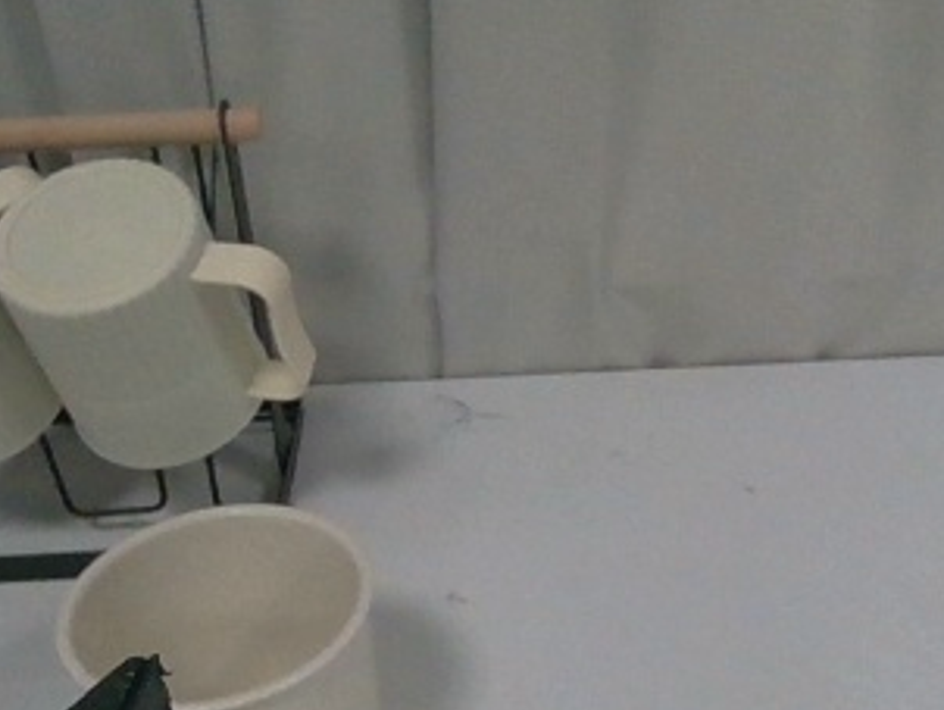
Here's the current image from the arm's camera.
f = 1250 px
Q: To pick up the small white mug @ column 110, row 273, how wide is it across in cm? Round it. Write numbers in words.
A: eight centimetres
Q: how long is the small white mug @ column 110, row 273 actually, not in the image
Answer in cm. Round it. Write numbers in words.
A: twelve centimetres
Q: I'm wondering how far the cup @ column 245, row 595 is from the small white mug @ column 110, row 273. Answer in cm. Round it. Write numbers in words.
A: twelve centimetres
